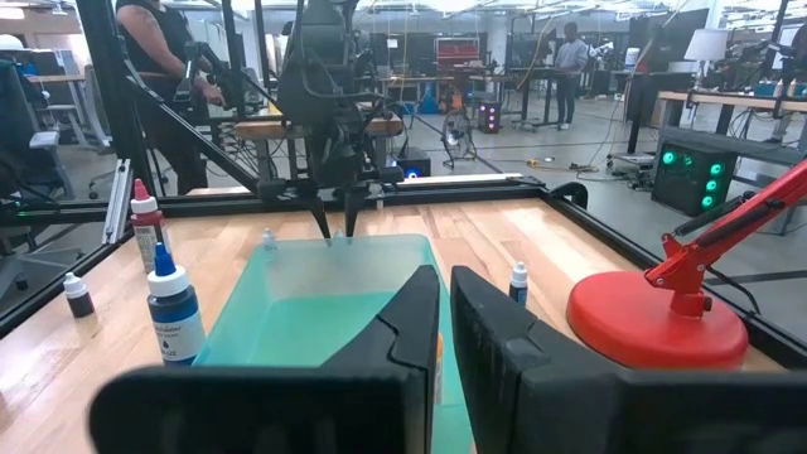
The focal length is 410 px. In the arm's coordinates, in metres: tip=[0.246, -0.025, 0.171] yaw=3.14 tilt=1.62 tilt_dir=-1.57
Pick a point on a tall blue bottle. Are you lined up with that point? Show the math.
Tall blue bottle: at (172, 298)
Going straight down, the gripper lands: below the picture
Error right in the picture: about -0.170 m
Error up in the picture: about 0.151 m
Picture right, in the arm's axes = (cos(yaw), sin(yaw)) = (cos(3.14), sin(3.14)) = (-1.000, 0.002)
Picture up, in the arm's axes = (-sin(yaw), cos(yaw)) = (-0.002, -1.000)
Move = error right * picture right + error up * picture up = -0.170 * (-1.000, 0.002) + 0.151 * (-0.002, -1.000) = (0.170, -0.151) m
Goal = tip + move = (0.246, -0.025) + (0.170, -0.151) = (0.416, -0.176) m
Length of the move = sqrt(0.170^2 + (-0.151)^2) = 0.227 m
Lined up (within 0.02 m)? 0.227 >= 0.02, so no
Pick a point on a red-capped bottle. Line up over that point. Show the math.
Red-capped bottle: at (146, 215)
Going straight down, the gripper lands: below the picture
Error right in the picture: about -0.245 m
Error up in the picture: about 0.257 m
Picture right, in the arm's axes = (cos(yaw), sin(yaw)) = (cos(3.14), sin(3.14)) = (-1.000, 0.002)
Picture up, in the arm's axes = (-sin(yaw), cos(yaw)) = (-0.002, -1.000)
Move = error right * picture right + error up * picture up = -0.245 * (-1.000, 0.002) + 0.257 * (-0.002, -1.000) = (0.244, -0.257) m
Goal = tip + move = (0.246, -0.025) + (0.244, -0.257) = (0.490, -0.282) m
Length of the move = sqrt(0.244^2 + (-0.257)^2) = 0.354 m
Lined up before the move (within 0.02 m)? 0.354 >= 0.02, so no
